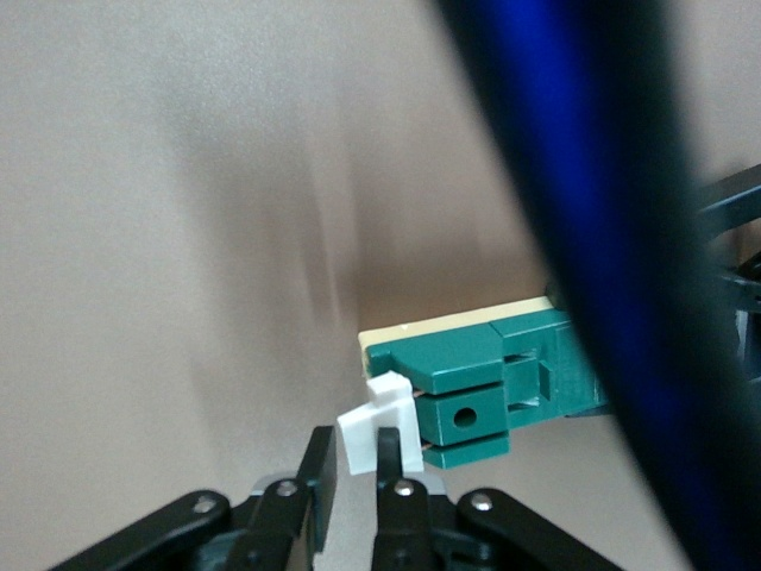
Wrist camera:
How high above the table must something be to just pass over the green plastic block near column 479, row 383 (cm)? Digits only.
4.4
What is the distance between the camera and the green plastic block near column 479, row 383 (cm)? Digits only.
16.3
